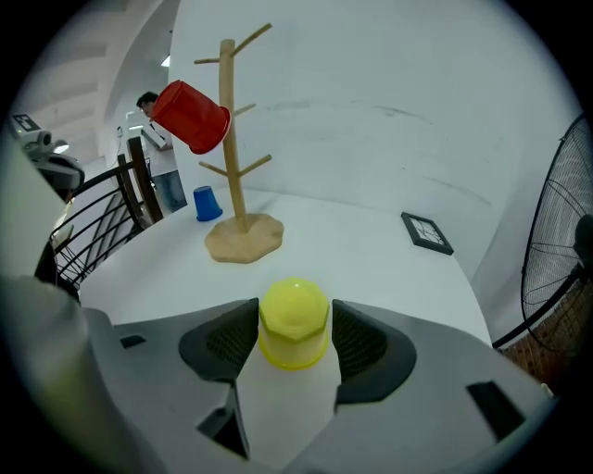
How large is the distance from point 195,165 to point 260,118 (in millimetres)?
433

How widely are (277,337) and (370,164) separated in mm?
437

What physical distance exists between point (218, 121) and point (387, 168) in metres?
0.409

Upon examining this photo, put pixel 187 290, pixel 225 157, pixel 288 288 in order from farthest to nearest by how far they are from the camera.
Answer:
pixel 225 157
pixel 187 290
pixel 288 288

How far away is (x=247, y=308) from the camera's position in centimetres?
7.9

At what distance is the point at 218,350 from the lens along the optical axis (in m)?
0.048

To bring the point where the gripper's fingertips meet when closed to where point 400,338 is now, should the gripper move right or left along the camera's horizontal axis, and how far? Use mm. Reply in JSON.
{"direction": "right", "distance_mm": 48}

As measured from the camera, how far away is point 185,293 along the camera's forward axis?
0.548 feet

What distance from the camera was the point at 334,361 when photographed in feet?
0.369

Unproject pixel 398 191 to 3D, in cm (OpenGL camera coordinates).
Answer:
(30.4, 13.2, -35.0)

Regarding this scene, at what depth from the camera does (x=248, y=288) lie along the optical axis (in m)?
0.185

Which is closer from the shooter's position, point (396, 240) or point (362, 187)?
point (396, 240)

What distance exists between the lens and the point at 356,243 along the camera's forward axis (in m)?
0.271

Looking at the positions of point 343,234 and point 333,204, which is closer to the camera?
point 343,234

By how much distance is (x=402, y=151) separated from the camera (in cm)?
29.1

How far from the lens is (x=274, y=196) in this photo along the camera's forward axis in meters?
0.465

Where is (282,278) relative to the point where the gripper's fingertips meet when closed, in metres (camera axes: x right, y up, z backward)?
(-0.014, -0.010, -0.096)

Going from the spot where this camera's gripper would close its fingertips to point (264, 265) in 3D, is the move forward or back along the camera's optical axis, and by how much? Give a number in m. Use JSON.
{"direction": "forward", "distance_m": 0.115}

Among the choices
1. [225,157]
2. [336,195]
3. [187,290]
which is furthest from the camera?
[336,195]

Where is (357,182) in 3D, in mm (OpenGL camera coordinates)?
(183, 159, -386)

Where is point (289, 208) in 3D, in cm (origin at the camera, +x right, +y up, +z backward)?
(-1.9, 7.6, -38.9)

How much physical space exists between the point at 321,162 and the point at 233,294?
1.335 ft

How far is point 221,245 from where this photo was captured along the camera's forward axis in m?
0.242

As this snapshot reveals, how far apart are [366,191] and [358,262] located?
0.263 metres

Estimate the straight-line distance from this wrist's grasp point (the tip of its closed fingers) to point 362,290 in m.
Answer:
0.132

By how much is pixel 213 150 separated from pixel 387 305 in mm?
741

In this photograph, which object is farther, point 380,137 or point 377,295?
point 380,137
